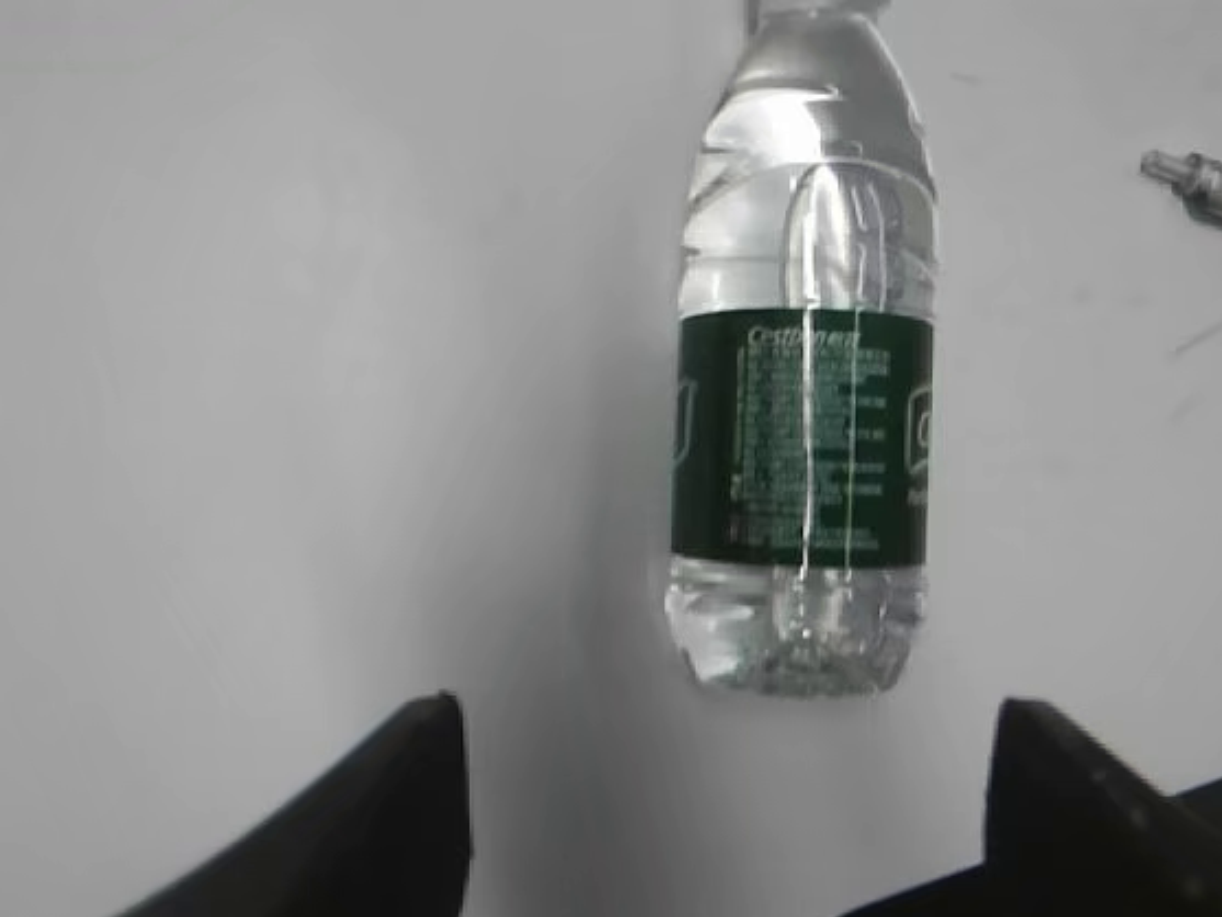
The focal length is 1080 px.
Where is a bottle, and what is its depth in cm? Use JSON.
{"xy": [806, 297], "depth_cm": 22.1}
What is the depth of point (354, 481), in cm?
25.9
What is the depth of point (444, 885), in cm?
11.1
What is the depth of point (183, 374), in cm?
25.2
